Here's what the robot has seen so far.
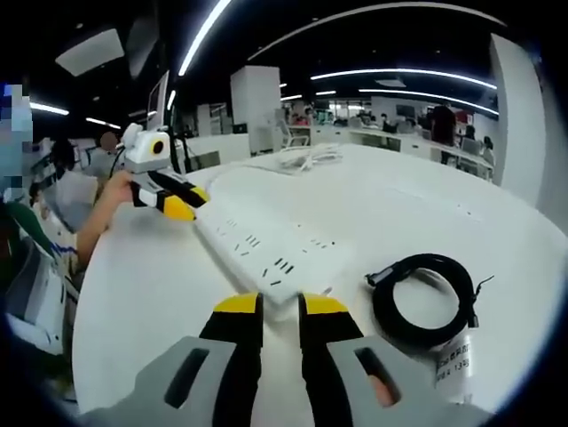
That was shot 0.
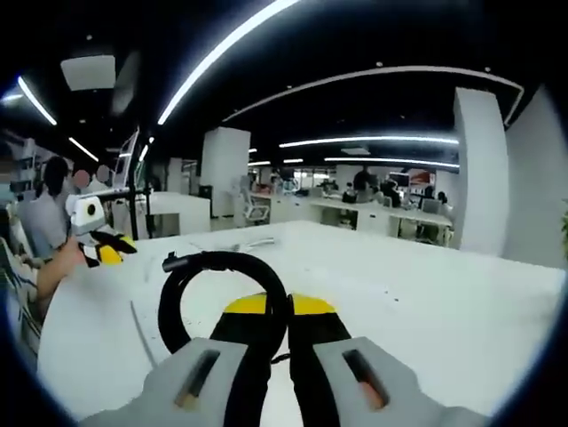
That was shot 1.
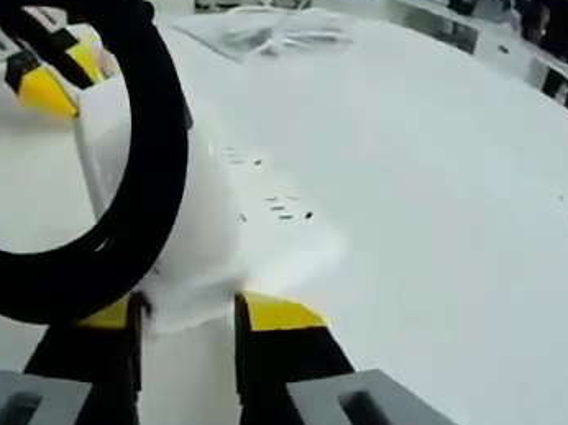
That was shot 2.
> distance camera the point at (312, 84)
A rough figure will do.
0.4 m
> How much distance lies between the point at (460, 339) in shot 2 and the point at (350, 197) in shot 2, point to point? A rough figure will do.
0.1 m
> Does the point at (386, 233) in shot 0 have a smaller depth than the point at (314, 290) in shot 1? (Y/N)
Y
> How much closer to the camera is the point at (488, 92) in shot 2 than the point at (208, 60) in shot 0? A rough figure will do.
2.6 m
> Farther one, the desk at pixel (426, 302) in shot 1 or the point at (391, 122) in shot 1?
The point at (391, 122) in shot 1
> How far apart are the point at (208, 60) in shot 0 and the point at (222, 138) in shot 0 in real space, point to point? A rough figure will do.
3.2 m
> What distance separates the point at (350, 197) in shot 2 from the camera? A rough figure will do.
0.2 m
